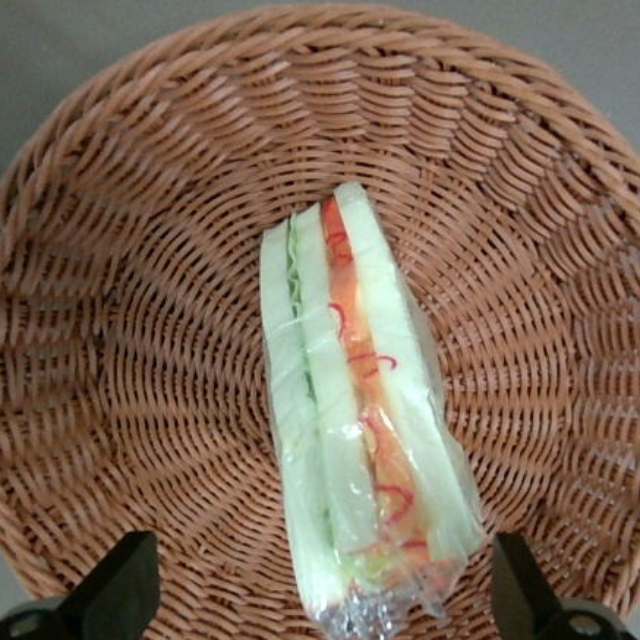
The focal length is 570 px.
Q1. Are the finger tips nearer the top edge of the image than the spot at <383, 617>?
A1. Yes.

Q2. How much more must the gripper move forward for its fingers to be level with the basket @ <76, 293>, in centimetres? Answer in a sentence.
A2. The gripper's remaining advance to be level with the basket @ <76, 293> is 9 centimetres.

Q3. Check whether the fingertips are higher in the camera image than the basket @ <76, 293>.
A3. No.

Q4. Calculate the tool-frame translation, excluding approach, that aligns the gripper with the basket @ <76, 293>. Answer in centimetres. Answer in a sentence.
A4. To line the gripper up with the basket @ <76, 293> in its own frame, it should move 11 centimetres to the left and 7 centimetres up.

